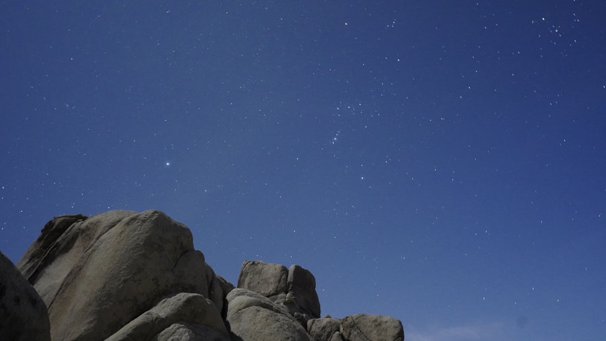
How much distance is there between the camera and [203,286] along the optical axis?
16.0 metres

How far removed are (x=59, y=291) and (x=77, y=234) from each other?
2.71 meters

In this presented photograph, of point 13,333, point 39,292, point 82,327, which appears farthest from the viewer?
point 39,292

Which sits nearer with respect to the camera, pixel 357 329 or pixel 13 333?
pixel 13 333

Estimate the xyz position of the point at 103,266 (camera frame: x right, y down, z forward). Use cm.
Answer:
(-641, 309, 1532)

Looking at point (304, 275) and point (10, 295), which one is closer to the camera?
point (10, 295)

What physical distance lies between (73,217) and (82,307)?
246 inches

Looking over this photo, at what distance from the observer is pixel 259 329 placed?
15.7 metres

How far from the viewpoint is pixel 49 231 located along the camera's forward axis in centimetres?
1917

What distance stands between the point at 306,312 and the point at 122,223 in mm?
20665

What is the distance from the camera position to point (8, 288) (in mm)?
9484

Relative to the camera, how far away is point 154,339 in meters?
12.6

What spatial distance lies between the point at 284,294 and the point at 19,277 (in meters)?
24.8

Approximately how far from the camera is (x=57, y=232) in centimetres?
1916

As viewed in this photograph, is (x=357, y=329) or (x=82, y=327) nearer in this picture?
(x=82, y=327)

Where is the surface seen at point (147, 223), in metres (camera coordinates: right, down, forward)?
(-5.17, 1.75, 15.86)

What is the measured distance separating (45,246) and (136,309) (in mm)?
6877

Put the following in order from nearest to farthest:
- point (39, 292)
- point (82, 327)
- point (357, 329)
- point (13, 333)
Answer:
1. point (13, 333)
2. point (82, 327)
3. point (39, 292)
4. point (357, 329)

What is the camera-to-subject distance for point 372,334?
29922mm

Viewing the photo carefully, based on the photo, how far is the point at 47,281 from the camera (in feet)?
55.5

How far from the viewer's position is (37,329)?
981 centimetres

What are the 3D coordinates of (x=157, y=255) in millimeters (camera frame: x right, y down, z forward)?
(-4691, 2750, 15352)

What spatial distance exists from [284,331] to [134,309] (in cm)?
476
